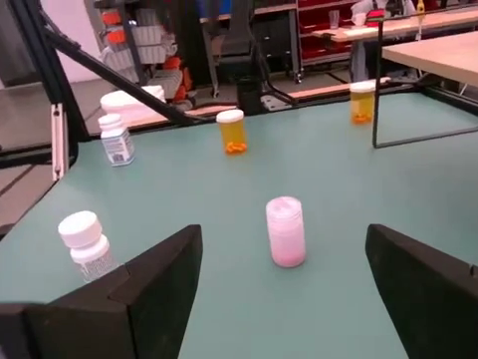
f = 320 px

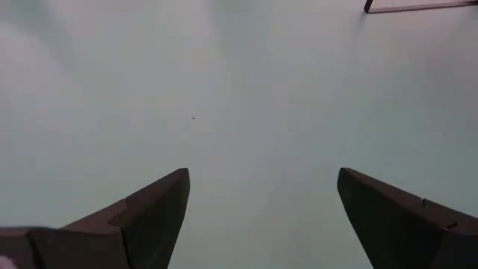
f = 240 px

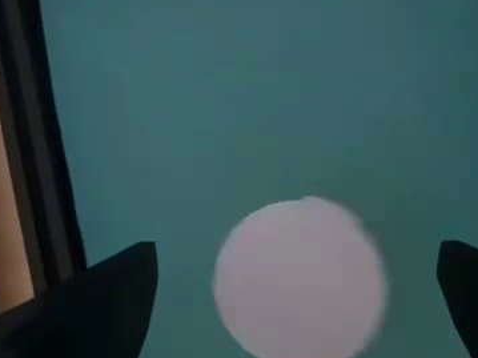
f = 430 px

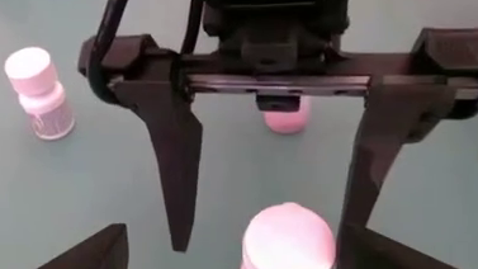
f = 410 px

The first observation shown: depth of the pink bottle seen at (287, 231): 283 millimeters
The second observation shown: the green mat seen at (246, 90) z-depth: 230 millimeters
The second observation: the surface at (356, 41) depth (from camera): 292 millimeters
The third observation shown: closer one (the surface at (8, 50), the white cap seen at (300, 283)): the white cap seen at (300, 283)
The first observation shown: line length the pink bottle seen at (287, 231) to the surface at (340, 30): 2605 millimeters
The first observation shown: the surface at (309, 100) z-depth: 714 millimeters
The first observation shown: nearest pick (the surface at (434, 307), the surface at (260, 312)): the surface at (434, 307)
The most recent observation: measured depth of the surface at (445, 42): 165 millimeters
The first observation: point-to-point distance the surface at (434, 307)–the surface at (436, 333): 6 millimeters
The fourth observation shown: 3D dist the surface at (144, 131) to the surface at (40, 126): 83 millimeters
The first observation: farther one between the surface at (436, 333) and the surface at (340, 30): the surface at (340, 30)
